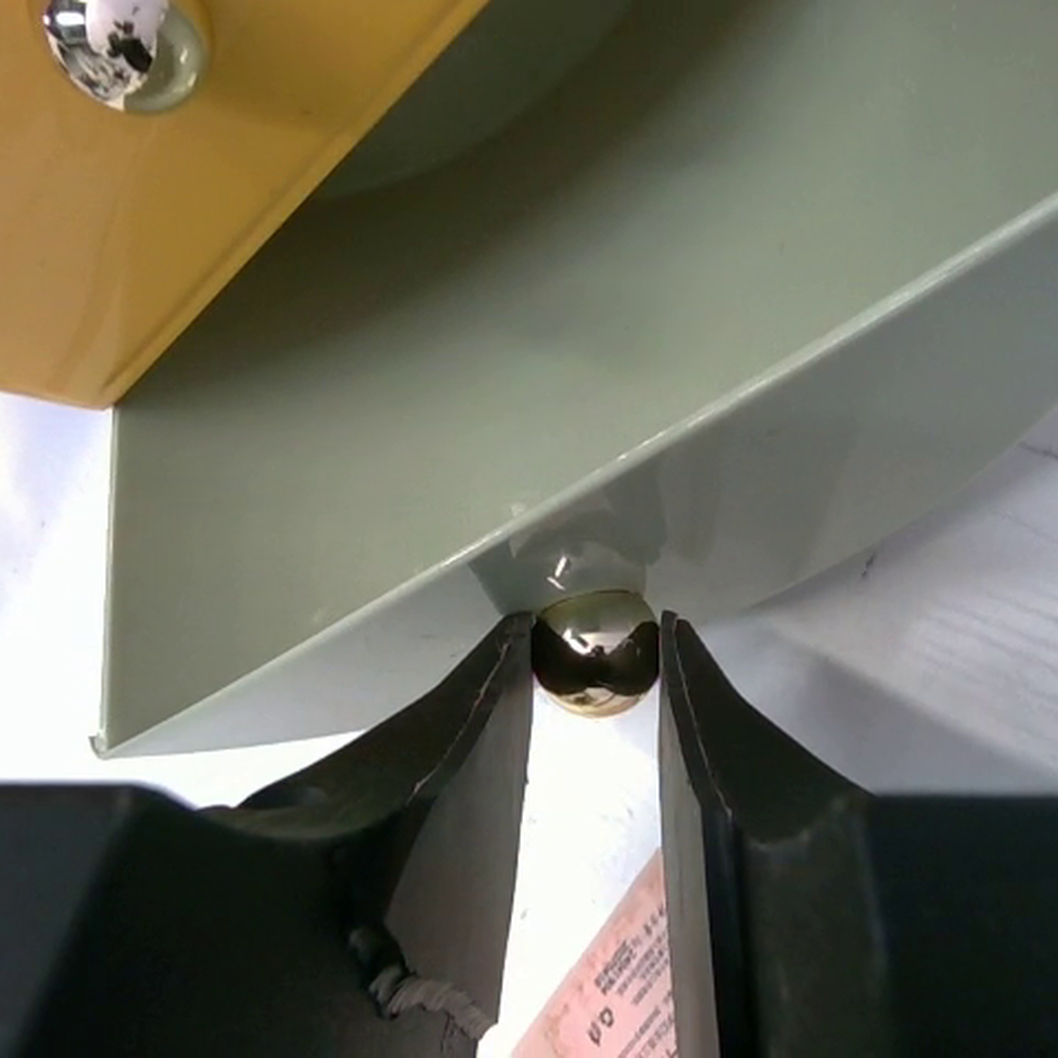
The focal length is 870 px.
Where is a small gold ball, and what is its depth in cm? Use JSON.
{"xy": [594, 640], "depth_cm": 14.1}
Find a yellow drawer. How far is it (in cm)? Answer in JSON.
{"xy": [89, 221], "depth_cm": 15.6}
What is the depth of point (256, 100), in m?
0.140
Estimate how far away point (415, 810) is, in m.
0.069
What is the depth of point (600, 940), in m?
0.206
